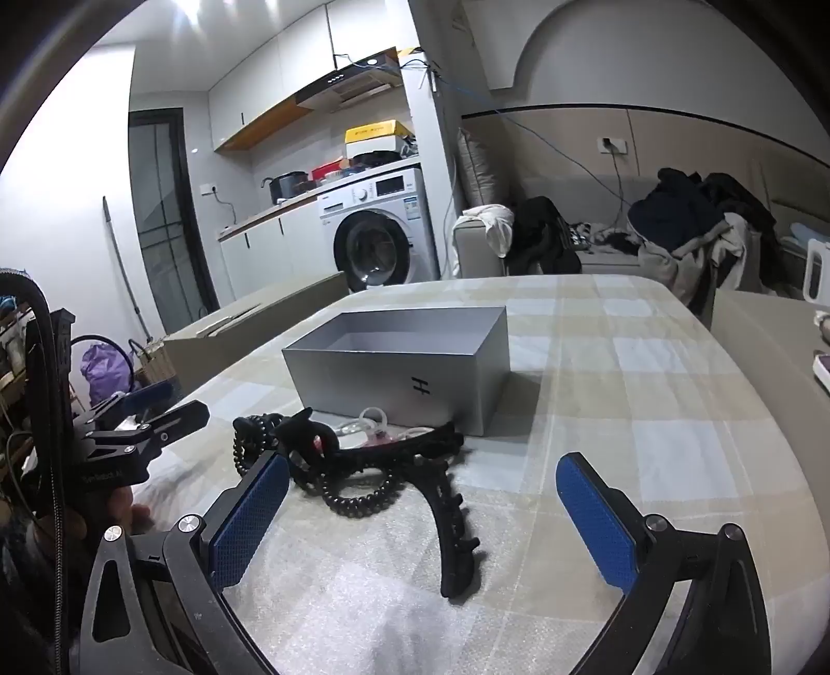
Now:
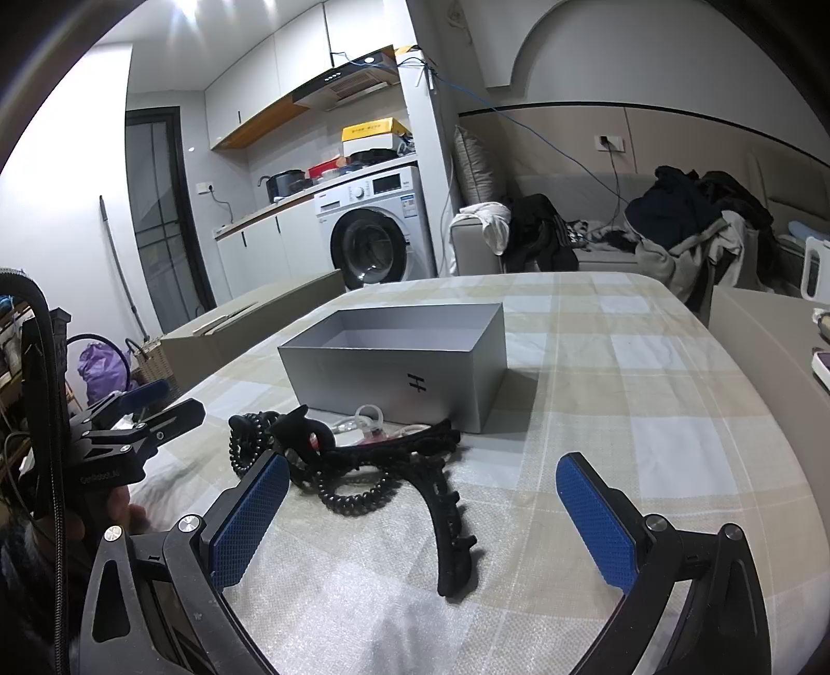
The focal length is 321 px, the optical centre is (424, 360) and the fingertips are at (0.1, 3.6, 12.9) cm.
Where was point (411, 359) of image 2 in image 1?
[415, 362]
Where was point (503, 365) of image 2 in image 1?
[506, 368]
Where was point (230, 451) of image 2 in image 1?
[234, 453]
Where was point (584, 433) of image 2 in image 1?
[586, 437]
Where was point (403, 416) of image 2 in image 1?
[407, 419]
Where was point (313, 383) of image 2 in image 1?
[317, 386]
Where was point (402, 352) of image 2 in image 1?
[406, 355]
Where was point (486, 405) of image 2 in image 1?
[489, 408]
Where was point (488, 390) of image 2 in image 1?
[492, 393]
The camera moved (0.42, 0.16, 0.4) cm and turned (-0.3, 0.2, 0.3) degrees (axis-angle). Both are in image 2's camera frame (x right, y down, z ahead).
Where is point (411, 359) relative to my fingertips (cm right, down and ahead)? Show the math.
In image 1: (415, 362)
Lens distortion: small
Without the rotation = (415, 362) rotated by (0.3, -0.2, -0.3) degrees = (414, 360)
Parallax in x = 414 − 411 = 3 px, too small to triangulate
Depth by eye ≈ 22.0 cm
Right of the camera = (x − centre x) × depth ÷ focal length = (411 − 424) × 22.0 ÷ 321 = -0.9 cm
Down from the camera = (y − centre y) × depth ÷ focal length = (359 − 360) × 22.0 ÷ 321 = -0.1 cm
From the fingertips = (right, down, depth) − fingertips = (-0.9, -0.1, 22.0) − (0.1, 3.6, 12.9) = (-1.0, -3.7, 9.1) cm
Would the fingertips close on that exact spot? no
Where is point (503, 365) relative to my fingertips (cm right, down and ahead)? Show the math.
In image 1: (506, 368)
Lens distortion: small
Without the rotation = (506, 368) rotated by (0.3, -0.2, -0.3) degrees = (505, 366)
Parallax in x = 505 − 503 = 2 px, too small to triangulate
Depth by eye ≈ 28.4 cm
Right of the camera = (x − centre x) × depth ÷ focal length = (503 − 424) × 28.4 ÷ 321 = 7.0 cm
Down from the camera = (y − centre y) × depth ÷ focal length = (365 − 360) × 28.4 ÷ 321 = 0.4 cm
From the fingertips = (right, down, depth) − fingertips = (7.0, 0.4, 28.4) − (0.1, 3.6, 12.9) = (6.9, -3.2, 15.5) cm
Would the fingertips close on that exact spot? no
